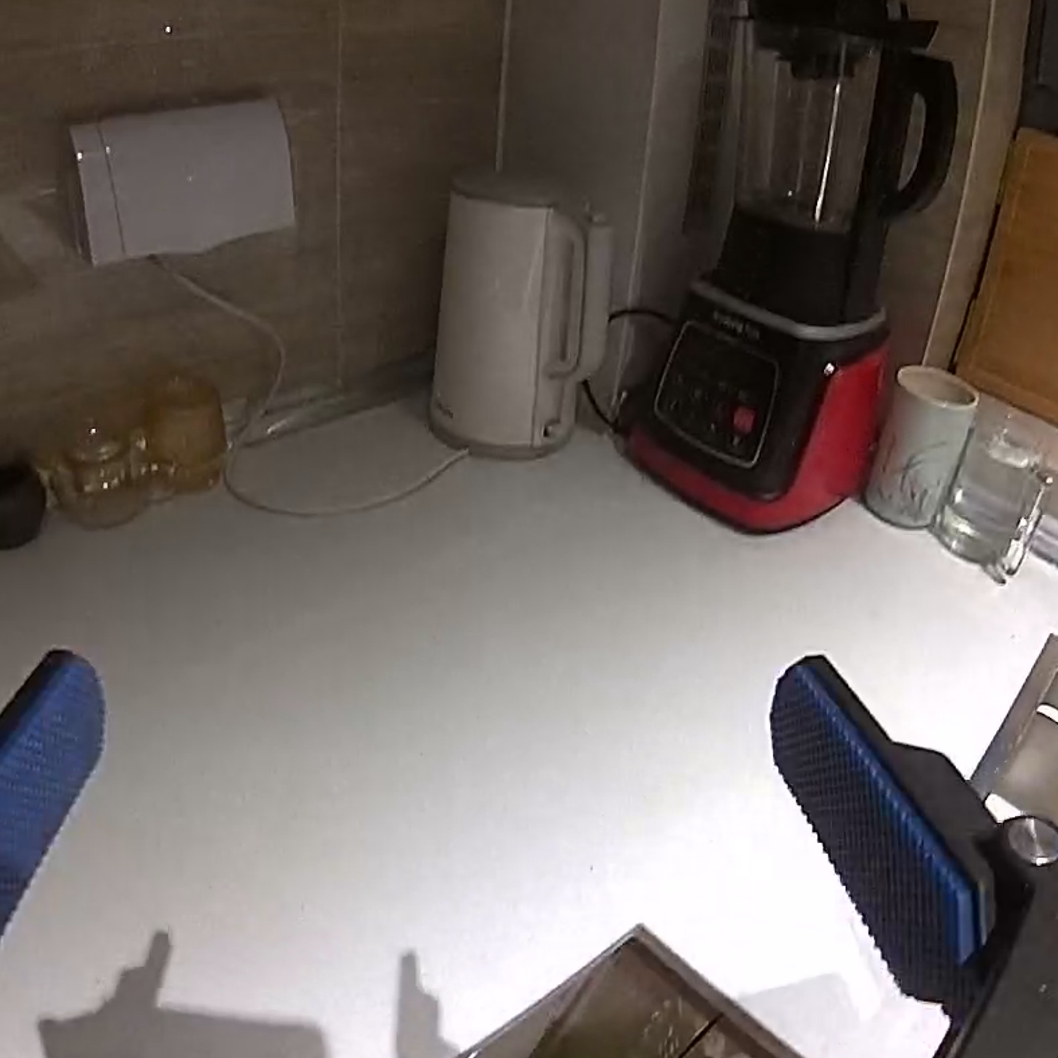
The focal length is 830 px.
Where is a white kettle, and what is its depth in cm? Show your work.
Position in the image: (510, 316)
Endpoints: (510, 457), (536, 183)
Size in the image = sqrt((536 - 510)^2 + (457 - 183)^2) = 275 px
Real size: about 26.2 cm
Depth = focal length * real size / size in the image = 830 * 26.2 / 275 = 79.1 cm
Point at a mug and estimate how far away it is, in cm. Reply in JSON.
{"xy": [920, 442], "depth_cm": 67.3}
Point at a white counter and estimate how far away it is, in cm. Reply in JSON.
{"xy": [395, 777], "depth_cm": 47.5}
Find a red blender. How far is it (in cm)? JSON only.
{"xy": [788, 362], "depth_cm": 65.0}
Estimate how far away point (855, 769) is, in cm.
8.5
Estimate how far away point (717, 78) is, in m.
0.74
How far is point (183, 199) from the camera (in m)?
0.64
